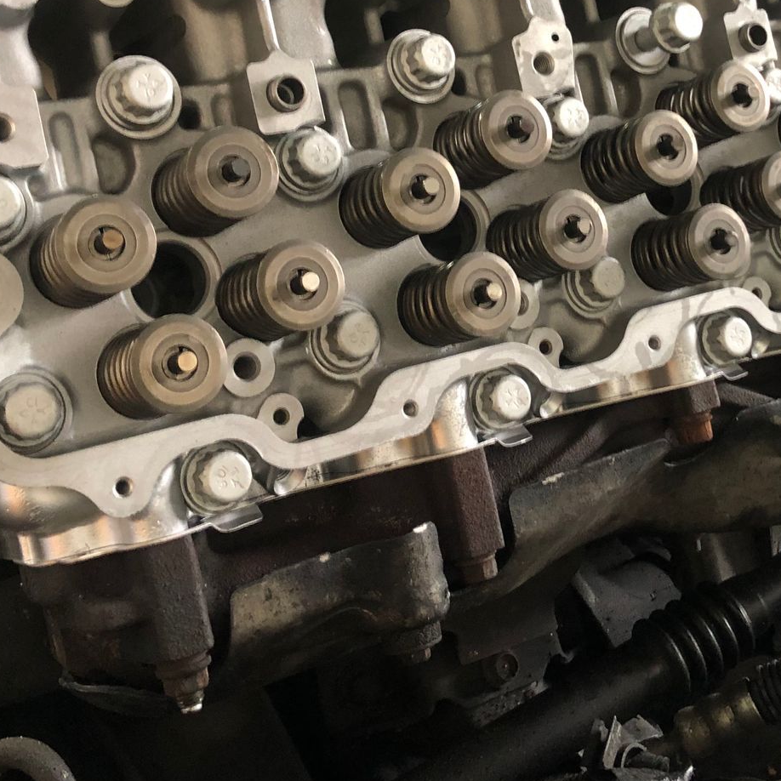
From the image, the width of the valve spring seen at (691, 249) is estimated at 3.0 cm.
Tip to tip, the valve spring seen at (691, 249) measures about 5.0 cm.
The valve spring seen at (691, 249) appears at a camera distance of 66.7 cm.
